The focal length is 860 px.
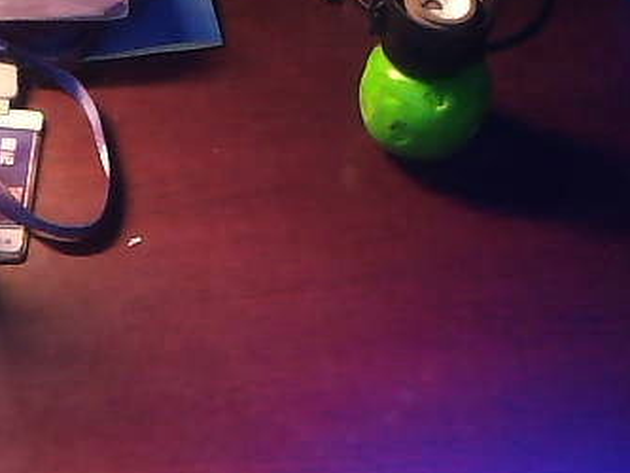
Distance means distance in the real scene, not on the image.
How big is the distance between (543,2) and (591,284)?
240mm

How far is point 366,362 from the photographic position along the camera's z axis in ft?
1.587

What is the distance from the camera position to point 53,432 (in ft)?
1.456

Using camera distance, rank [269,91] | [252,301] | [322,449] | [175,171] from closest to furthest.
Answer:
[322,449]
[252,301]
[175,171]
[269,91]

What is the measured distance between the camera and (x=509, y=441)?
1.545ft

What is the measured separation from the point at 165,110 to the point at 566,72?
286 millimetres

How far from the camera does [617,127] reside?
0.595 m

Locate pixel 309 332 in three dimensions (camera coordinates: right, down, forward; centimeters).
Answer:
(-0.3, 5.4, 48.9)

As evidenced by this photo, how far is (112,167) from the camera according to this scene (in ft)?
1.740

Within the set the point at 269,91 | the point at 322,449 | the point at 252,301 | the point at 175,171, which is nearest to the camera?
the point at 322,449

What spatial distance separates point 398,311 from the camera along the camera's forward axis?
502 millimetres

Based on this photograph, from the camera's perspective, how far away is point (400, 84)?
0.504 m

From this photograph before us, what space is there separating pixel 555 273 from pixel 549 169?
78 millimetres

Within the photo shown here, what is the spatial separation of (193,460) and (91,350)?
83mm

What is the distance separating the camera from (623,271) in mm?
535

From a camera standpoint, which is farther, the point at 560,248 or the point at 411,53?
the point at 560,248

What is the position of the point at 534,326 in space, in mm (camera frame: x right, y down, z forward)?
(128, 52, 508)

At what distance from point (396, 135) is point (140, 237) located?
16.7 cm

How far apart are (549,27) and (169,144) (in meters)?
0.299

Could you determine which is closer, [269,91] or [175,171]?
[175,171]

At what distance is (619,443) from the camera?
1.568 ft

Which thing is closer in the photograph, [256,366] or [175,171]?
[256,366]

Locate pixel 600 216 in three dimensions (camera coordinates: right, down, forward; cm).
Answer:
(18.2, -1.3, 55.4)
